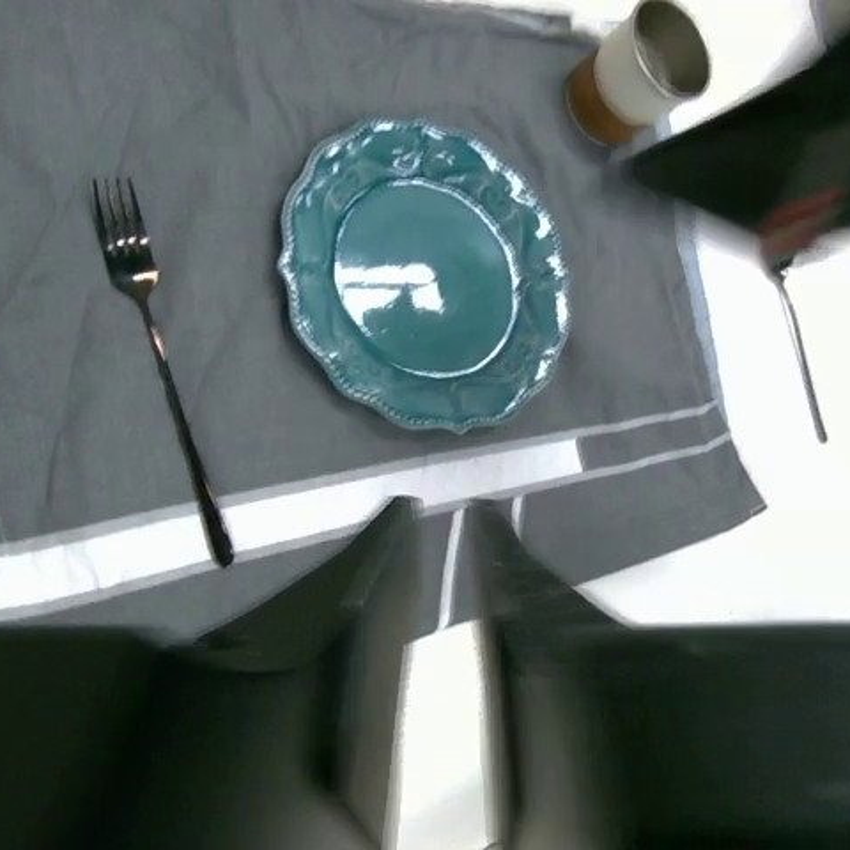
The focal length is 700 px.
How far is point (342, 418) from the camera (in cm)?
41.6
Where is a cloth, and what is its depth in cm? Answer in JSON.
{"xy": [27, 98], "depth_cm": 35.0}
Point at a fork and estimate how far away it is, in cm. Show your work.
Position in the image: (121, 231)
Opposite edges: (106, 181), (219, 565)
Size in the image = sqrt((219 - 106)**2 + (565 - 181)**2) = 400 px
Actual size ~ 21.3 cm
Distance = focal length * actual size / size in the image = 700 * 21.3 / 400 = 37.3 cm
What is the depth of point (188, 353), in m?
0.38
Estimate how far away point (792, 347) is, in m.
0.65
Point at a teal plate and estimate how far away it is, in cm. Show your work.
Position in the image: (420, 264)
Opposite edges: (423, 123), (423, 427)
Size in the image = 427 - 123 = 304 px
Actual size ~ 20.4 cm
Distance = focal length * actual size / size in the image = 700 * 20.4 / 304 = 47.0 cm
